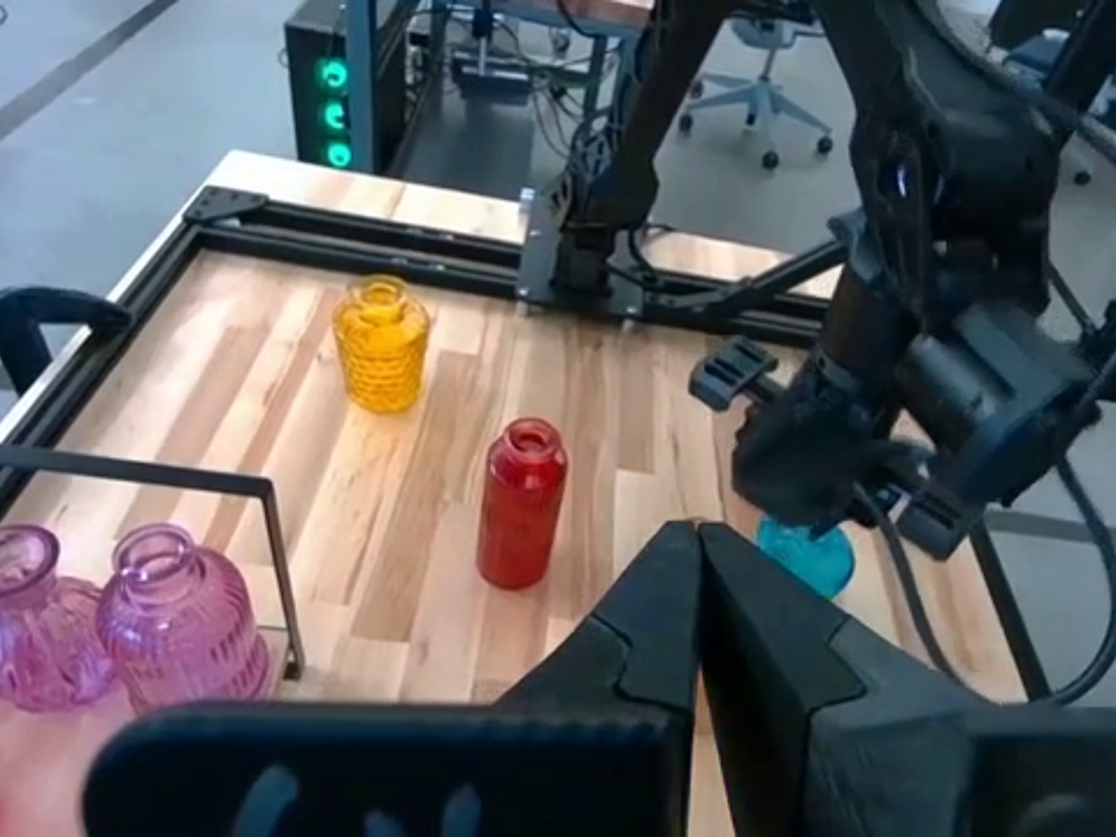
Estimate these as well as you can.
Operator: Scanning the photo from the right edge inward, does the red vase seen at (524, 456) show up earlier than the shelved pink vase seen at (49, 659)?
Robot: yes
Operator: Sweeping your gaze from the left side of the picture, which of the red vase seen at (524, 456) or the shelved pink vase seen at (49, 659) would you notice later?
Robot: the red vase
